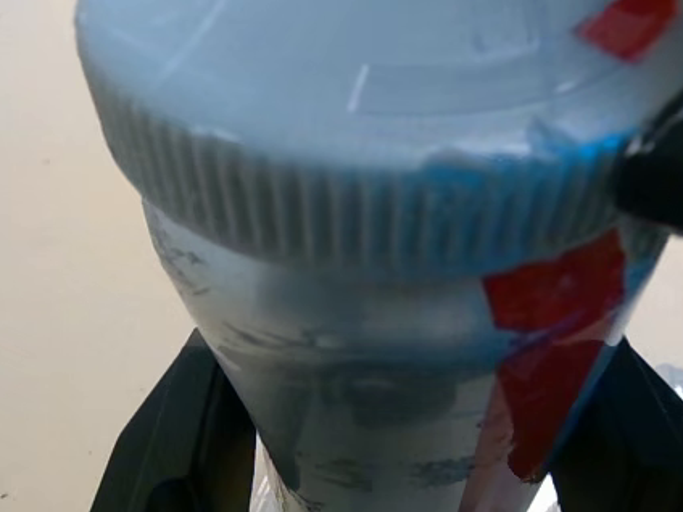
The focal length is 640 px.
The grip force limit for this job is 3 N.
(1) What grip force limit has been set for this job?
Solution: 3 N.
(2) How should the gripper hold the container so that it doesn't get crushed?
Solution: Gently, around its sides.
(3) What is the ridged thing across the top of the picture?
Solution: A grey screw cap.
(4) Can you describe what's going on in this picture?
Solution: A container with a ridged grey lid fills most of the view, seen very close up. It has patches of red and a streak of blue on it, and dark gripper fingers sit on either side. The surface behind it is plain and cream-coloured.
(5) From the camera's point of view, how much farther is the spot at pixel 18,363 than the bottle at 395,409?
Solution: 15.2 centimetres.
